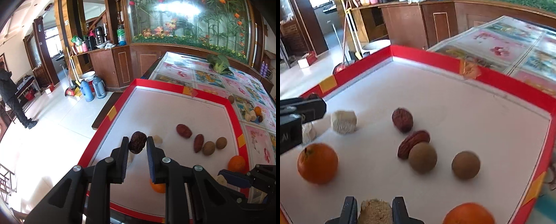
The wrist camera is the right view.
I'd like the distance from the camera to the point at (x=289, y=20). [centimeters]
about 304.2 centimeters
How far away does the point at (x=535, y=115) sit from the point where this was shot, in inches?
about 8.2 inches
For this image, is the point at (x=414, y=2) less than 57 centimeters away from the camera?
no
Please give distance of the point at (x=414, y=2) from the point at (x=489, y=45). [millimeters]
about 1152 millimeters
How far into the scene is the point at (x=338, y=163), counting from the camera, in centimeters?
about 16.8 centimeters
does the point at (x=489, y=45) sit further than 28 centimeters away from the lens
yes
